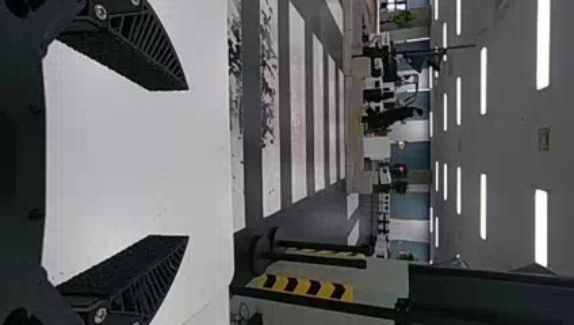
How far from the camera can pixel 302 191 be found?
3632 millimetres

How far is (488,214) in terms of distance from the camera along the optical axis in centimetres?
535.9

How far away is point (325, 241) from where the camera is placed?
4.755 m

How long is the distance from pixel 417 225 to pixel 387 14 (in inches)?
347.32

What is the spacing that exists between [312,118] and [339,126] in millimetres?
1907

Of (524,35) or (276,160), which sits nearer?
(276,160)

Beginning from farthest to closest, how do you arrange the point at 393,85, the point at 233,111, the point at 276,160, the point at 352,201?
the point at 393,85 > the point at 352,201 > the point at 276,160 > the point at 233,111

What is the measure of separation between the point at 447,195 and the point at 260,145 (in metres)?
8.578

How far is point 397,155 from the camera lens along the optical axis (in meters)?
12.245

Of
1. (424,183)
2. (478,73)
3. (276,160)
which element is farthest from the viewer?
(424,183)

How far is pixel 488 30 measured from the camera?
17.329 feet

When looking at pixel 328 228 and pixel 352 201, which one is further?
pixel 352 201

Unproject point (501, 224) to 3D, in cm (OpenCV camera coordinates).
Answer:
(336.9, 101.1, 467.8)

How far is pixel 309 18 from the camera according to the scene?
3.895 metres

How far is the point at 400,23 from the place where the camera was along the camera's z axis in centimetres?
1215.3

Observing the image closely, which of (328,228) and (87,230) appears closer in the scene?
(87,230)

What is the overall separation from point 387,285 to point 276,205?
1195mm

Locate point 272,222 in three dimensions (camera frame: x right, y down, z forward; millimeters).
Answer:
(-178, 579, 2770)

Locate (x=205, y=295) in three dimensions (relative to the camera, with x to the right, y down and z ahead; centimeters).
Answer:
(-17.7, 27.6, 59.8)

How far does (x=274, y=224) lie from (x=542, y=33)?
12.022ft

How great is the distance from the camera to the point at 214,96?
63.5cm

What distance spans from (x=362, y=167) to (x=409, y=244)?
20.935ft

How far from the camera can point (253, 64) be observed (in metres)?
2.422
